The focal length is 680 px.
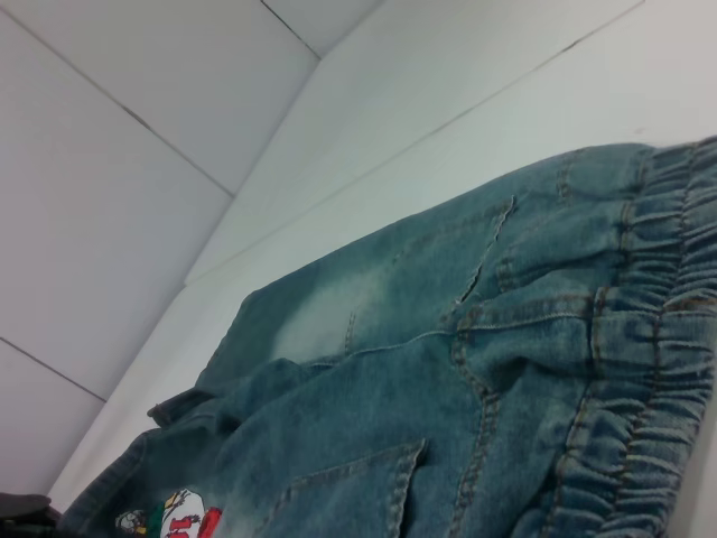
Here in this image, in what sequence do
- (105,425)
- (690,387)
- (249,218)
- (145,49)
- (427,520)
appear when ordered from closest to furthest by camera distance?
1. (690,387)
2. (427,520)
3. (105,425)
4. (249,218)
5. (145,49)

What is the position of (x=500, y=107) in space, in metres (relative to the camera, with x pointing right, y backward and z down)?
(0.107, -0.538, -0.129)

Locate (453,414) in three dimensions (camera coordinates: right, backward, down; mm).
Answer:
(43, -334, 70)

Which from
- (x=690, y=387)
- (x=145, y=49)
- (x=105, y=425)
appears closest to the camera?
(x=690, y=387)

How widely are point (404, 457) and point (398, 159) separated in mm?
361

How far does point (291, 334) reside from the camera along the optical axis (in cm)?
56.4

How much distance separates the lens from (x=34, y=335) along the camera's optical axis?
90.7 centimetres

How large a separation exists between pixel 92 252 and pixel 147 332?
138 millimetres

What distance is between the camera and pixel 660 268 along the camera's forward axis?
291mm

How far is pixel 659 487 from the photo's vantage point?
9.29 inches

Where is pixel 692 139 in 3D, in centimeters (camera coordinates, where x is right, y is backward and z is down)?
(16.1, -33.8, -6.5)

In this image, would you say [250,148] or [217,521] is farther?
[250,148]

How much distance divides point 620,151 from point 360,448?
21.3 centimetres

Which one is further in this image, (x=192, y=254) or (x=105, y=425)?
(x=192, y=254)

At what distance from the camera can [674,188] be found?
31.5 cm

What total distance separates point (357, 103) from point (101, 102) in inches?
16.08

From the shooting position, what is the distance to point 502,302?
32.5 cm

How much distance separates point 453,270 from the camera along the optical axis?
1.388 ft

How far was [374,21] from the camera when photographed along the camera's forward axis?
1.178 metres

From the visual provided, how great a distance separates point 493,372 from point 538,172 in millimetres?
154

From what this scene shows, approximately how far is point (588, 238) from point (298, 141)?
759 mm

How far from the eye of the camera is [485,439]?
0.304 meters

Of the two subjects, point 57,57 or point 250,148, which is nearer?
point 57,57
